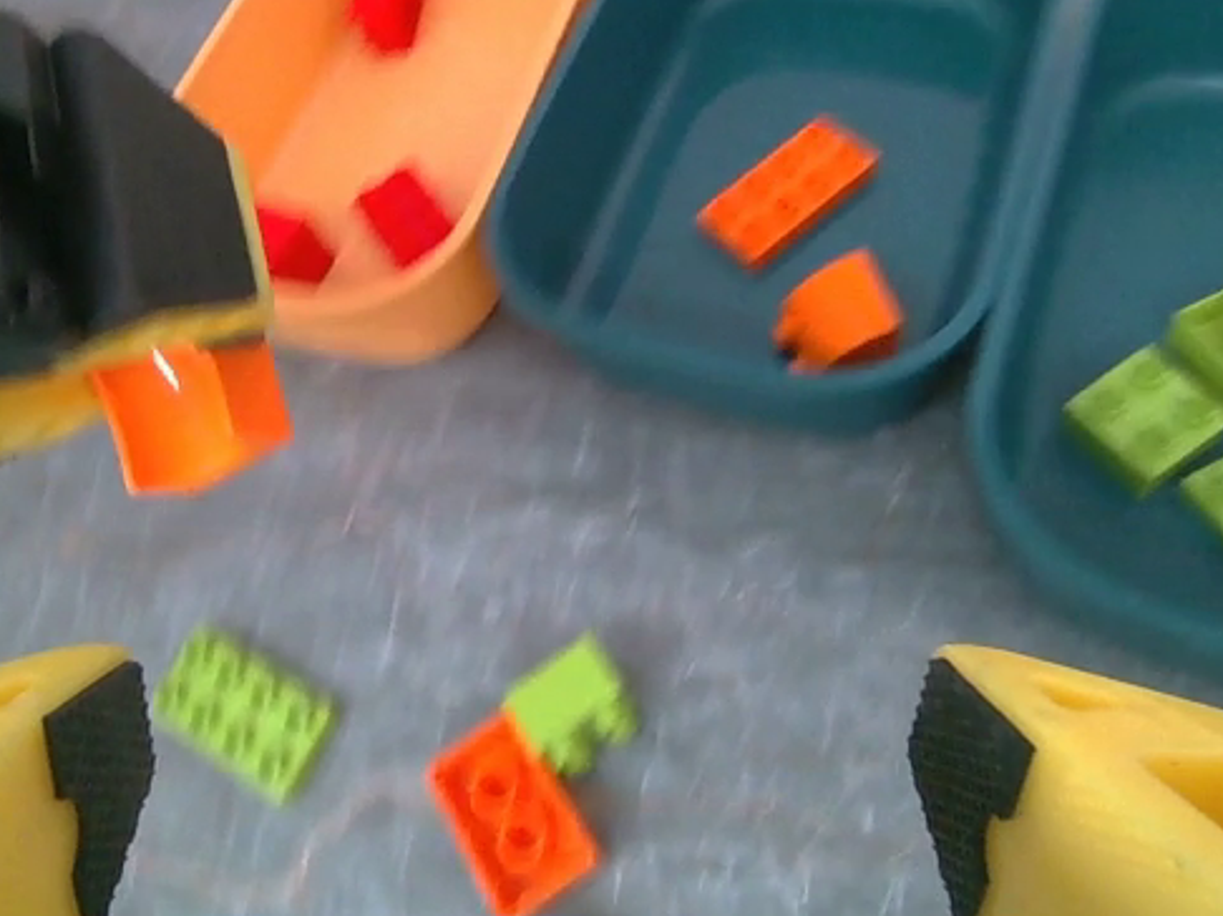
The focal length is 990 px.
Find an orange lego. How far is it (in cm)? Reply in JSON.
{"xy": [809, 177], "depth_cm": 37.6}
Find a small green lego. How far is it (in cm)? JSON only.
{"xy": [1146, 416], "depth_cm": 29.2}
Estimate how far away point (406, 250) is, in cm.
40.4
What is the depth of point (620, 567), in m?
0.33
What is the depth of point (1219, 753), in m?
0.07
